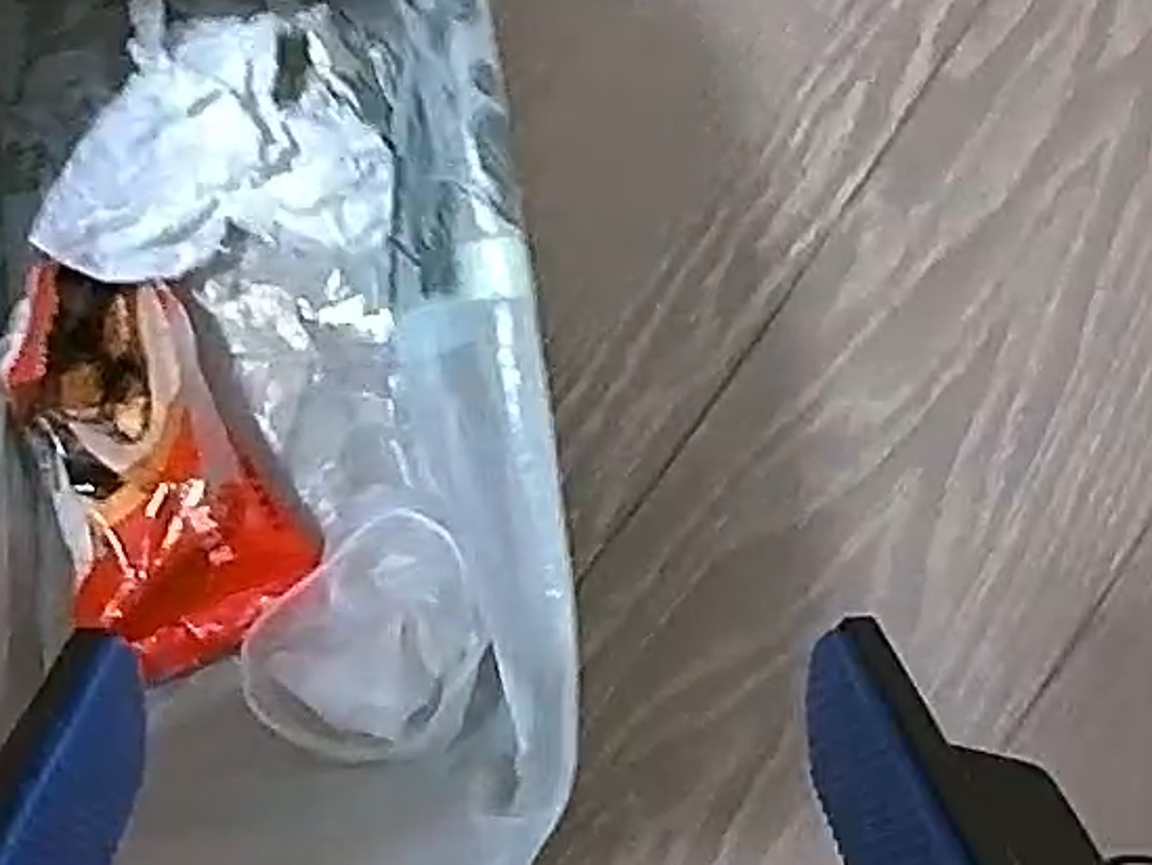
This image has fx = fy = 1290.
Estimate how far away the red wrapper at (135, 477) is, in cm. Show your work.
Actual size ~ 14.3 cm
Edges: (27, 282), (232, 651)
Size in pixels = sqrt((232 - 27)**2 + (651 - 282)**2) = 422 px
Depth = focal length * actual size / size in pixels = 1290 * 14.3 / 422 = 43.7 cm
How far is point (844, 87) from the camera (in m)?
0.46
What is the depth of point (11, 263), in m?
0.44
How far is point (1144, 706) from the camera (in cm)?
41.3
